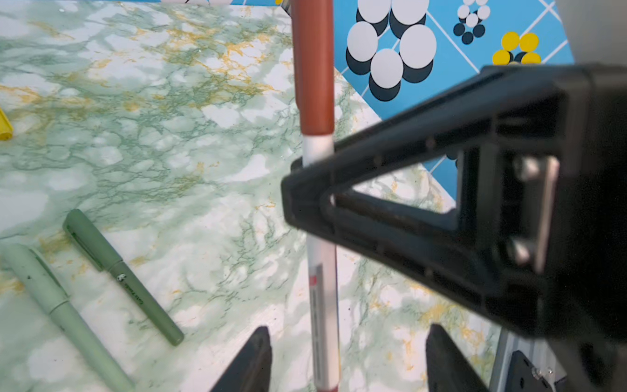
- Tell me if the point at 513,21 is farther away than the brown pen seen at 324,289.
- Yes
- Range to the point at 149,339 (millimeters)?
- 280mm
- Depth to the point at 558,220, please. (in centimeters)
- 6.5cm
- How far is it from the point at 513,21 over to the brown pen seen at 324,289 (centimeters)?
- 57.1cm
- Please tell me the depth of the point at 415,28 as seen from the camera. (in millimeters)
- 570mm
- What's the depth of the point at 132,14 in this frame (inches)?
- 17.8in
